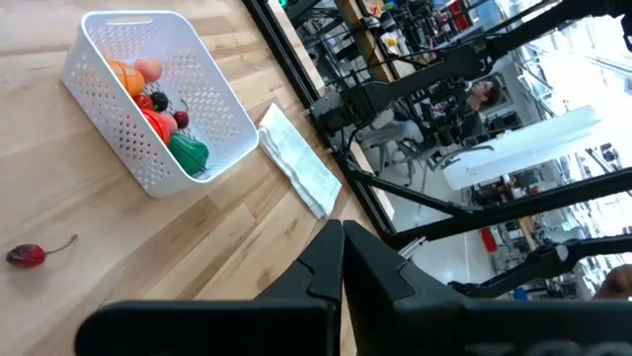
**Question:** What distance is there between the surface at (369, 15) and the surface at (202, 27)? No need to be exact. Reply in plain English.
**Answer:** About 1.36 m apart.

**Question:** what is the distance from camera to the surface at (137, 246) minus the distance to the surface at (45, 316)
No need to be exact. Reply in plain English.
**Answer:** Roughly 0.08 m.

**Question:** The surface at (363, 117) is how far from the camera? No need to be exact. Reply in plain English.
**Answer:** About 0.73 m.

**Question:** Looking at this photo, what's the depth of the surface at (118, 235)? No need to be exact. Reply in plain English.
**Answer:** Approximately 0.33 m.

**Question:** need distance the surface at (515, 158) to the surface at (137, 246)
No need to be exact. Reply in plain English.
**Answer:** Roughly 4.75 m.

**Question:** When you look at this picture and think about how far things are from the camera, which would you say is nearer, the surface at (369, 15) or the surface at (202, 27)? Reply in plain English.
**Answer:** The surface at (202, 27) is closest.

